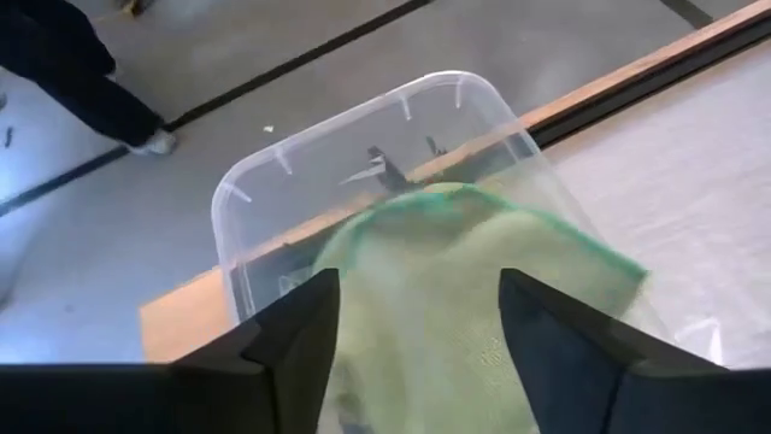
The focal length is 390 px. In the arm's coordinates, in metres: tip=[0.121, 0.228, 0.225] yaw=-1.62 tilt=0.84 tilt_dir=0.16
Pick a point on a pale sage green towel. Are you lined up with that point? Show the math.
Pale sage green towel: pixel (458, 289)
Where the gripper would land if it went straight down: (469, 372)
Offset right in the picture ≈ 0.005 m, after correcting for the viewing angle (in raw pixels, the point is left of the landing spot)
Offset up in the picture ≈ 0.023 m
Picture right, in the arm's axes = (cos(yaw), sin(yaw)) = (cos(-1.62), sin(-1.62)) = (-0.049, -0.999)
Picture up, in the arm's axes = (-sin(yaw), cos(yaw)) = (0.999, -0.049)
Move = offset right · picture right + offset up · picture up = 0.005 · (-0.049, -0.999) + 0.023 · (0.999, -0.049) = (0.023, -0.006) m
New position = tip + move = (0.121, 0.228) + (0.023, -0.006) = (0.144, 0.222) m
Distance to move = √(0.023² + (-0.006)²) = 0.024 m
Lined up (within 0.02 m)? 0.024 ≥ 0.02, so no
